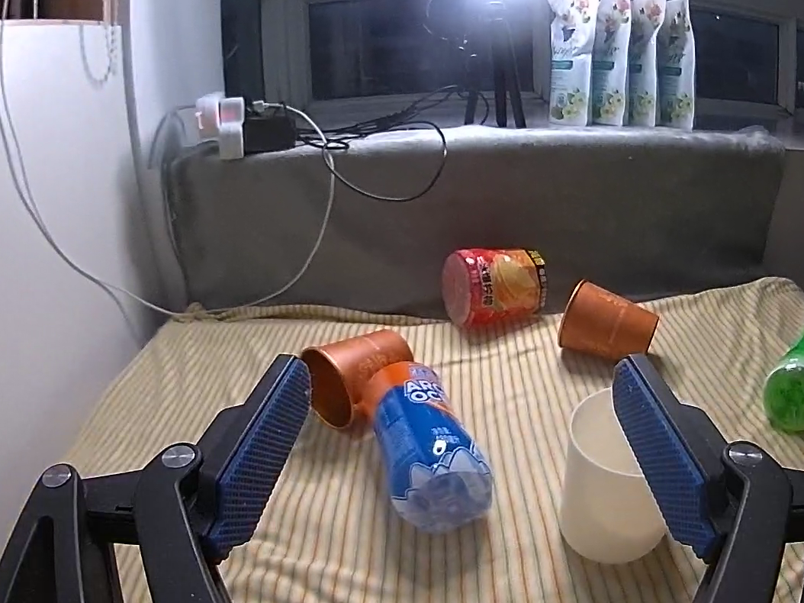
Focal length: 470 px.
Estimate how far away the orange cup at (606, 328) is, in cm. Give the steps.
Actual size ≈ 5.9 cm
Opposite edges: (596, 354), (620, 296)
Size in the image = √((620 - 596)² + (354 - 296)²) = 63 px
Depth = focal length × actual size / size in the image = 470 × 5.9 / 63 = 44.0 cm
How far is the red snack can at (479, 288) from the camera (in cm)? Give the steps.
Actual size ≈ 11.6 cm
Opposite edges: (442, 288), (546, 288)
Size in the image = 546 - 442 = 104 px
Depth = focal length × actual size / size in the image = 470 × 11.6 / 104 = 52.4 cm
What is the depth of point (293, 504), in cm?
27.7
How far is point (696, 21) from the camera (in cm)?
123.8
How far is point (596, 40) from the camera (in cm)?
70.3
